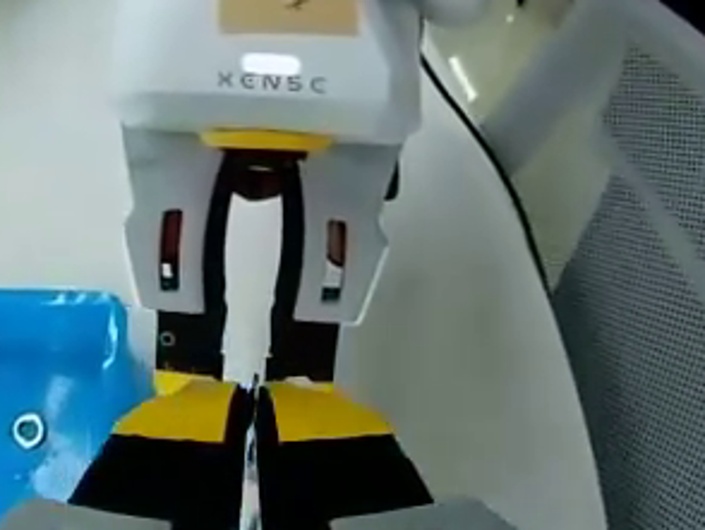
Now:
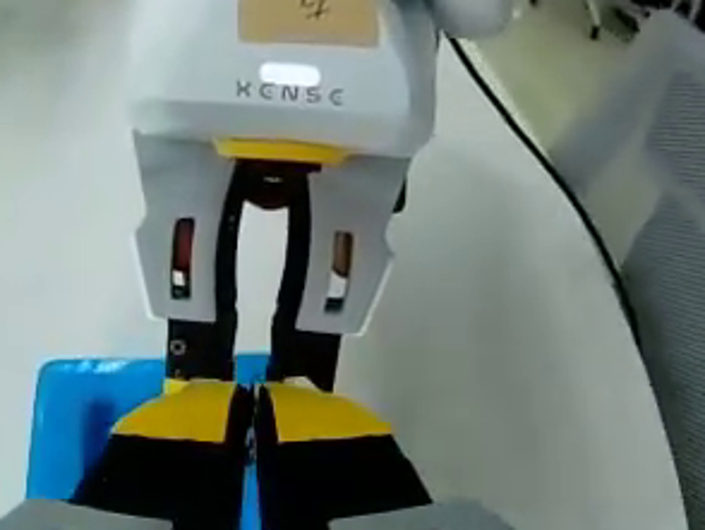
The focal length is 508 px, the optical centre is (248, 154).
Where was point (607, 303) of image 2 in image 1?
[532, 290]
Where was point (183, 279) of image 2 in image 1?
moved
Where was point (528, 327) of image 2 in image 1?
[432, 307]
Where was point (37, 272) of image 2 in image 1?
out of view
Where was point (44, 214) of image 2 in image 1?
out of view
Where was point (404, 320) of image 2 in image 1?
hidden
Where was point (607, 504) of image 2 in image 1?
[511, 519]
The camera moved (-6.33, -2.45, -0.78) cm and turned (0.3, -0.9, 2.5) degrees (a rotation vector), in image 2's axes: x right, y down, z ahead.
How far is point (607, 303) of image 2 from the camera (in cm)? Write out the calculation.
In image 1: (532, 290)
Lens distortion: too large to triangulate
Estimated depth ≈ 26.8 cm
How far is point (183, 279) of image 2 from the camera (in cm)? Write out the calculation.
In image 1: it moved, so can't triangulate
Estimated depth ≈ 15.7 cm
